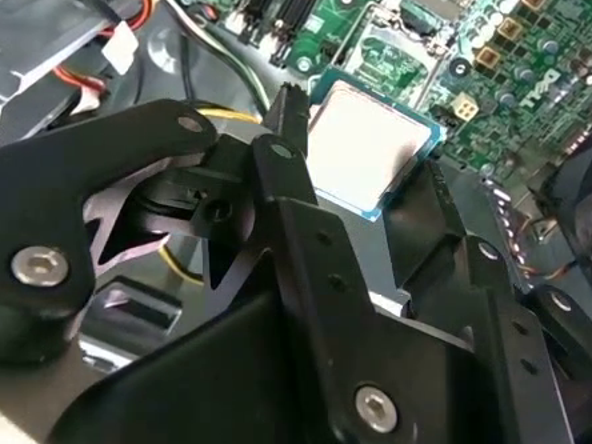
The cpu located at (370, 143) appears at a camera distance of 5.8in.
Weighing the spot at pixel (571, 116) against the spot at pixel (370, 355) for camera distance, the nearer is the spot at pixel (370, 355).
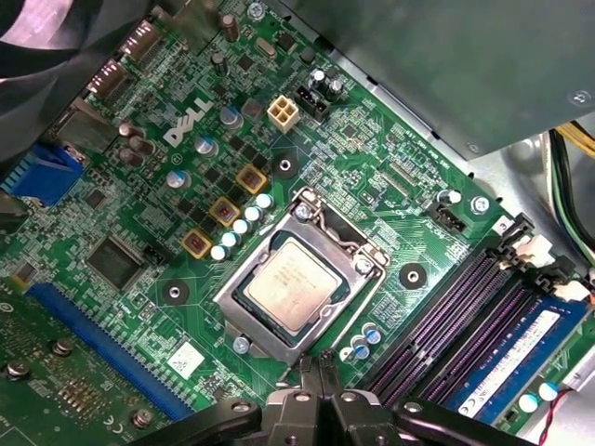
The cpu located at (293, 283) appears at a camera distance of 6.2in.
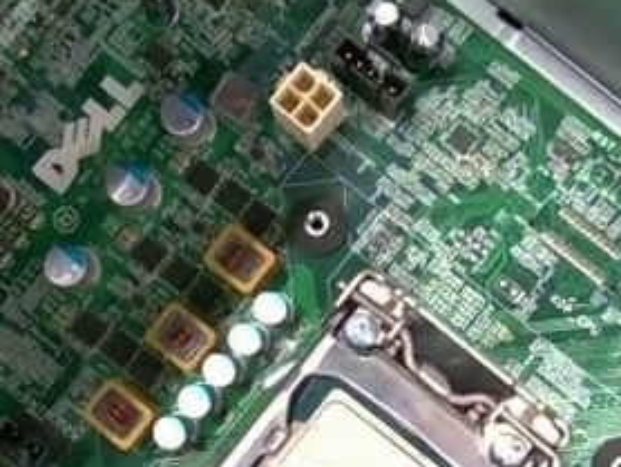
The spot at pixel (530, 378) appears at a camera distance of 6.5in.
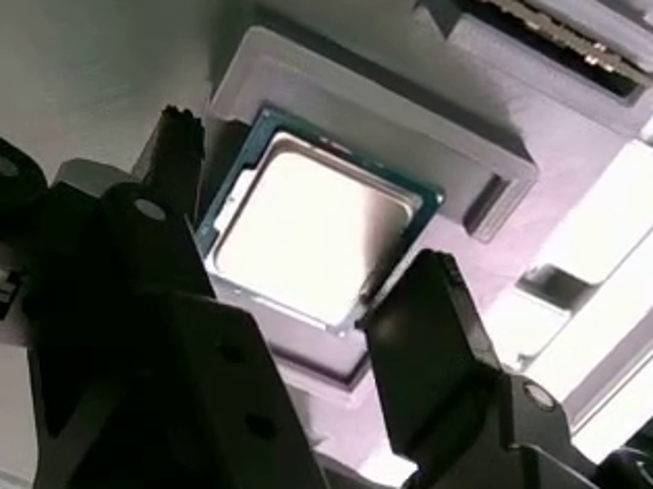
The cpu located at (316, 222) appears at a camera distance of 6.0in.
